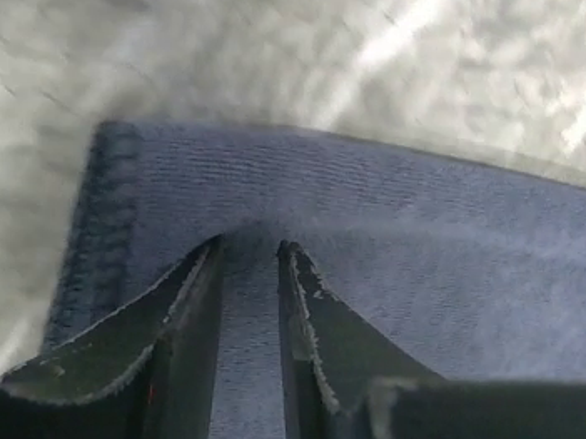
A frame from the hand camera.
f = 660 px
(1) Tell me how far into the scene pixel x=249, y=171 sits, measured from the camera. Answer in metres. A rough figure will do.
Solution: 0.15
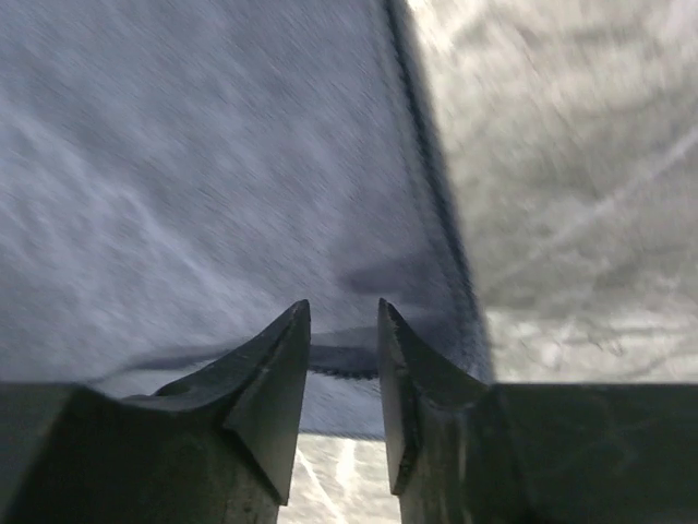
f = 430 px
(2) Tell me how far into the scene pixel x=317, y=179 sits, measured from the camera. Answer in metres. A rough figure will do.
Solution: 0.15
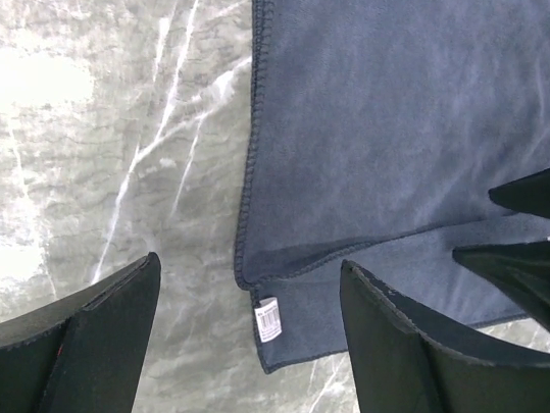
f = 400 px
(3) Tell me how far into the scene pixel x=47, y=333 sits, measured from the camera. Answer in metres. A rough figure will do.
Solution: 0.07
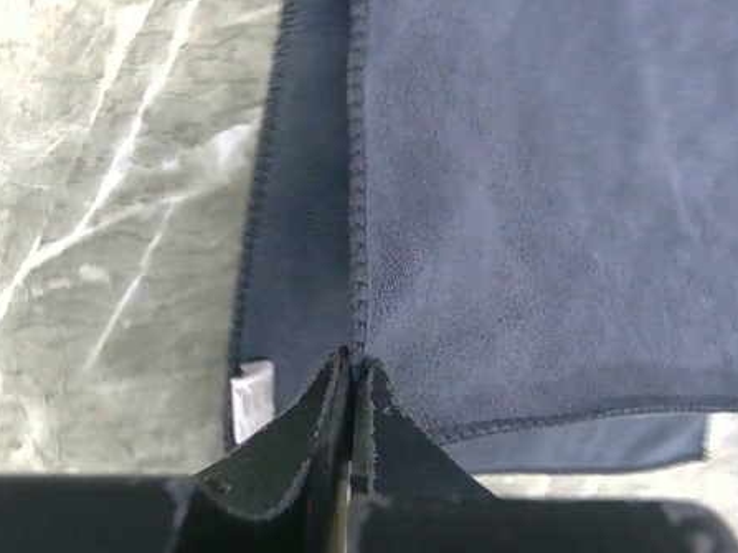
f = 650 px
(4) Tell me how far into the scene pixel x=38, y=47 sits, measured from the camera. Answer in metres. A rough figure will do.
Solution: 0.17
